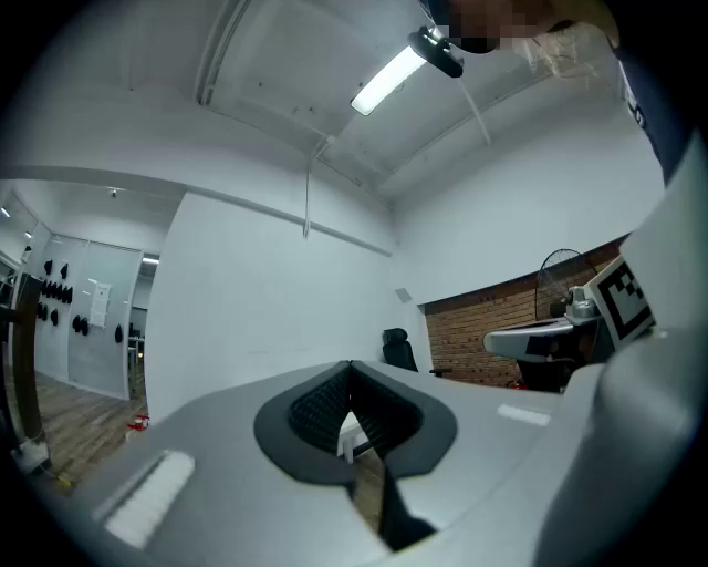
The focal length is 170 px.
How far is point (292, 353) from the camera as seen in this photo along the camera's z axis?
1.05m

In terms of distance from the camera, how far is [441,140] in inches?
64.94

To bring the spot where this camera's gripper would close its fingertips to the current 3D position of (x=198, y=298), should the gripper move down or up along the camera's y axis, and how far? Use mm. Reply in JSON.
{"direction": "down", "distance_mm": 51}

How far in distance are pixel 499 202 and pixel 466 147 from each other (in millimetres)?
1002

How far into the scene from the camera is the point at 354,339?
1438 millimetres

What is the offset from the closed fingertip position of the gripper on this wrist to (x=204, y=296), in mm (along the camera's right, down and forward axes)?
(-883, 39, 684)

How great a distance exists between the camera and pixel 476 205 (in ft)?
5.40

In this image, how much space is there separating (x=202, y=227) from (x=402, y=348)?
2006 mm

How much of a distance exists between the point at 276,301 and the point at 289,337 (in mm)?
262

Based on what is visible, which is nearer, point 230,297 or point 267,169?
point 230,297

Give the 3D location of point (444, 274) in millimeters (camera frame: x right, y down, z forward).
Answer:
(1097, -79, 1846)

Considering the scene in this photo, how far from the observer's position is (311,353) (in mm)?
1140

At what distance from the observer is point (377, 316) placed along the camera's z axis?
172.8 centimetres

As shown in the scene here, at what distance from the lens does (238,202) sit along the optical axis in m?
1.06

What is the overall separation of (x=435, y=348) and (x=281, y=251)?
2005 mm

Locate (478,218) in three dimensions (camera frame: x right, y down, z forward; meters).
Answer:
(1.475, -0.726, 1.615)

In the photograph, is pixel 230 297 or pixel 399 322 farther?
pixel 399 322

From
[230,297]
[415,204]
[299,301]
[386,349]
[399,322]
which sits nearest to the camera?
[230,297]

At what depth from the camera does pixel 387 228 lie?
92.17 inches

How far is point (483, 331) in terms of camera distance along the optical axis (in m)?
1.49

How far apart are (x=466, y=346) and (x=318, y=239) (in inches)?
76.75

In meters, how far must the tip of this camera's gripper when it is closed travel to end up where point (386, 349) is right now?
1.62

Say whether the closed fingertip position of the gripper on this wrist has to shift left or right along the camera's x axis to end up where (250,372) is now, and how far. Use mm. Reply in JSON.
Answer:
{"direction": "left", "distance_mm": 621}

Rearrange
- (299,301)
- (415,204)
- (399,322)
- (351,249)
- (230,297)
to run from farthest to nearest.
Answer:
(415,204) > (399,322) > (351,249) > (299,301) > (230,297)

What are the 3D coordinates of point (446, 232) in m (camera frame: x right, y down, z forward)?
(1.184, -0.614, 1.897)

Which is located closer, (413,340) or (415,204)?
(413,340)

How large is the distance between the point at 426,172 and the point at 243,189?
2.42 meters
